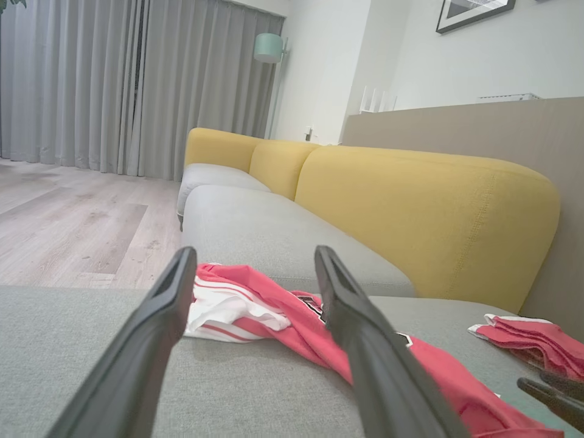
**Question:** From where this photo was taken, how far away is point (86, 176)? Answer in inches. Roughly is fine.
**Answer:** Close to 106 inches.

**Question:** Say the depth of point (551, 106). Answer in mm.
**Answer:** 932 millimeters or so.

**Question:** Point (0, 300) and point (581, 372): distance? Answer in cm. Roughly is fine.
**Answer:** Looks like 70 centimeters.

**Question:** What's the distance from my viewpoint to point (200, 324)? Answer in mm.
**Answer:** Its depth is about 298 millimeters.

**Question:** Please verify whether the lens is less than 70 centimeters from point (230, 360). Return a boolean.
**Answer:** True

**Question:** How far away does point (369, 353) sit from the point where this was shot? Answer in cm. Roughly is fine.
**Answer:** Approximately 7 centimeters.

